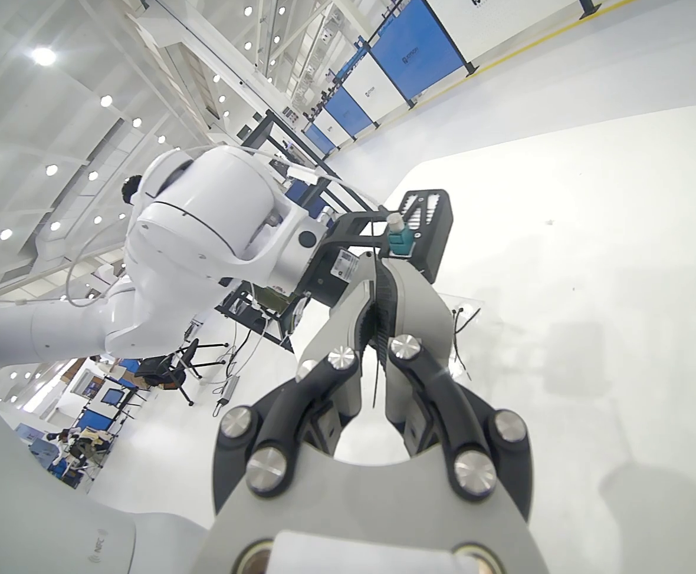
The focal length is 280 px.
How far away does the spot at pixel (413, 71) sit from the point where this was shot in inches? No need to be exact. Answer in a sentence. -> Along the camera's viewing axis, the spot at pixel (413, 71) is 147 inches out.
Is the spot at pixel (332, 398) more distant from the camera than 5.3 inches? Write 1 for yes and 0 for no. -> 0
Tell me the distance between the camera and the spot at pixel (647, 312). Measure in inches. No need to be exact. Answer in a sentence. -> The picture puts the spot at pixel (647, 312) at a depth of 8 inches.
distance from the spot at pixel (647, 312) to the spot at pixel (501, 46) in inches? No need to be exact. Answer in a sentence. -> The straight-line distance between the spot at pixel (647, 312) and the spot at pixel (501, 46) is 163 inches.
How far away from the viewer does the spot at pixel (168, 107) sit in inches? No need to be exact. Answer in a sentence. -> From where the picture was taken, the spot at pixel (168, 107) is about 208 inches away.
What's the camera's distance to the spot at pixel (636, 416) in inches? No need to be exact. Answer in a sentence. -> The spot at pixel (636, 416) is at a depth of 7 inches.
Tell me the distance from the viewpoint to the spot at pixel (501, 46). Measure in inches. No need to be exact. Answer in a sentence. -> Along the camera's viewing axis, the spot at pixel (501, 46) is 114 inches out.
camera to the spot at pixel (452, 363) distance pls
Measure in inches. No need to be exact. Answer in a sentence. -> The camera sees the spot at pixel (452, 363) at a depth of 13 inches.
